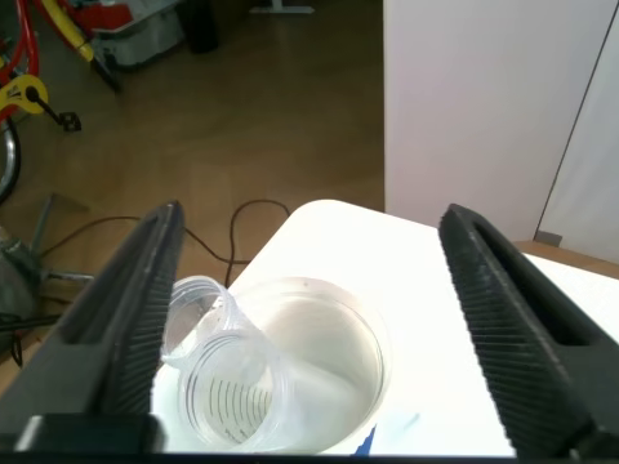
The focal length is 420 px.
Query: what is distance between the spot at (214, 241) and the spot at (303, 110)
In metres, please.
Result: 0.84
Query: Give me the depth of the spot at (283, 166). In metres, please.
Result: 1.68
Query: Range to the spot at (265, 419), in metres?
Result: 0.13
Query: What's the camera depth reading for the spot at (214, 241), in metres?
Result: 1.44
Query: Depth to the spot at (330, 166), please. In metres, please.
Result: 1.63
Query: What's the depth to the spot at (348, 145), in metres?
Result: 1.71
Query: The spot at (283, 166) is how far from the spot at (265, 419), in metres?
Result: 1.58
